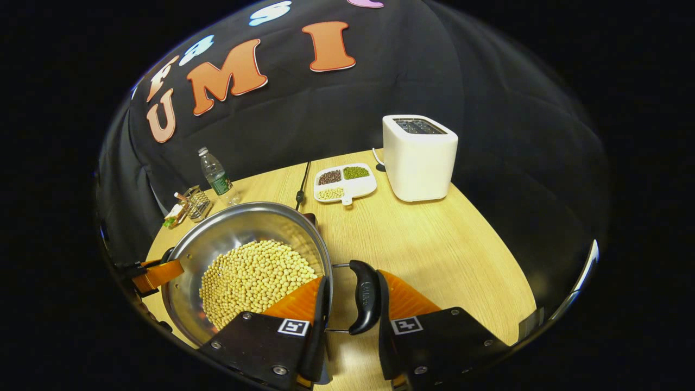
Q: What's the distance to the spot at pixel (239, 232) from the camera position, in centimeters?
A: Around 22.9 centimeters.
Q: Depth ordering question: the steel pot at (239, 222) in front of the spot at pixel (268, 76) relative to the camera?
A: yes
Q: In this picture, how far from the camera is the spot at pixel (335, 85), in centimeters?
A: 46.2 centimeters or so.
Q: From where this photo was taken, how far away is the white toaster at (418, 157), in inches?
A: 10.2 inches.
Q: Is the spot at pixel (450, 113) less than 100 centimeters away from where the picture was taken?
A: yes
